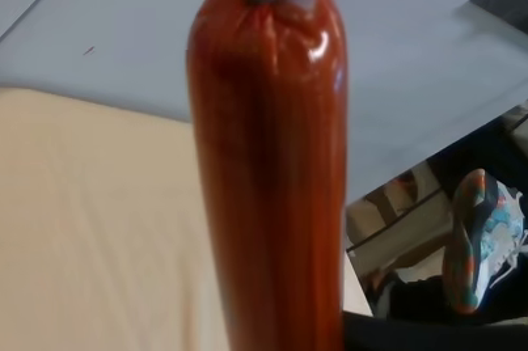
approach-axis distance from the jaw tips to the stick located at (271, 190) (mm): 25
